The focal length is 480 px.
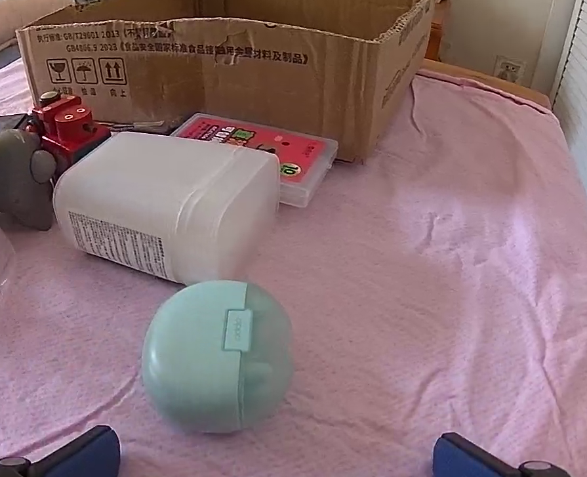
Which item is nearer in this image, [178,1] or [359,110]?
[359,110]

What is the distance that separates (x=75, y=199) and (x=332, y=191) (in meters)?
0.131

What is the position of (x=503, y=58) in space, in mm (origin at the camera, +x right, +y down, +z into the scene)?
(584, -528, 1226)

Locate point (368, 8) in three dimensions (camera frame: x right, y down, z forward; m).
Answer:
(0.074, -0.228, 0.440)

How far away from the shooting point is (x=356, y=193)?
260 millimetres

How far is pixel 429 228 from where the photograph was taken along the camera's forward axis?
0.787 feet

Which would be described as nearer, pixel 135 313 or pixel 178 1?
pixel 135 313

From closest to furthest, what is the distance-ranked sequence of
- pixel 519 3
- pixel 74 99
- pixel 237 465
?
pixel 237 465
pixel 74 99
pixel 519 3

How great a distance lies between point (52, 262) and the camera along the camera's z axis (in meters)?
0.210

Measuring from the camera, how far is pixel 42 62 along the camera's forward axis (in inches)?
11.73

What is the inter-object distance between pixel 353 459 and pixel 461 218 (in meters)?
0.150

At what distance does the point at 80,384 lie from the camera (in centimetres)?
16.0

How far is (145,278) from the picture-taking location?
0.671 ft

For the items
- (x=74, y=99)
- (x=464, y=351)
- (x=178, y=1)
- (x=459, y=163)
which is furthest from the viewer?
(x=178, y=1)

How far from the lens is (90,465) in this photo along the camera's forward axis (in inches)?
4.29

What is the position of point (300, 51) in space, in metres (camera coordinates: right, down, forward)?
(0.004, -0.099, 0.244)

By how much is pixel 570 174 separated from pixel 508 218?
10.7 cm

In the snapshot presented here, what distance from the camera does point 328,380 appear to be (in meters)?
0.167

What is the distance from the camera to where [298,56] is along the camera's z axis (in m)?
0.246

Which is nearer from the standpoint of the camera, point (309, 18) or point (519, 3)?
point (309, 18)

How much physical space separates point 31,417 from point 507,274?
0.695ft

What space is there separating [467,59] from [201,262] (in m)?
1.315

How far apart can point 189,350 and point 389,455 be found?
2.88 inches
